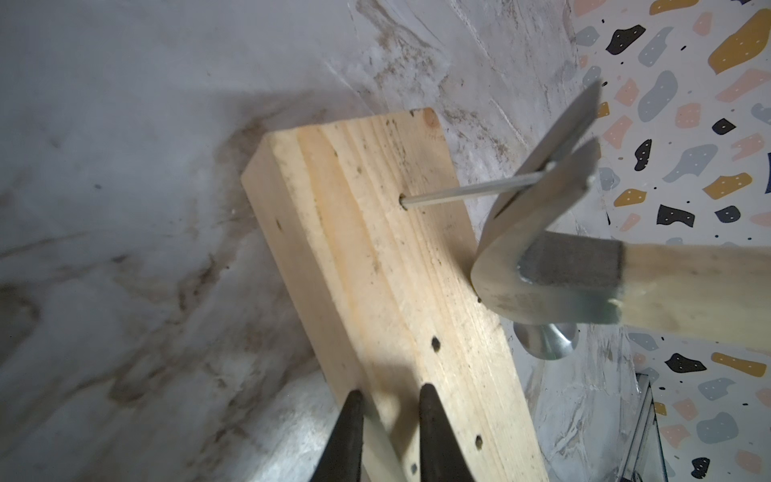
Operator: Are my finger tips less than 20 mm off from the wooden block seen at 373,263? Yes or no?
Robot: No
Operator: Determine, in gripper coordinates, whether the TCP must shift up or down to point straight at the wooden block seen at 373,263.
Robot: Up
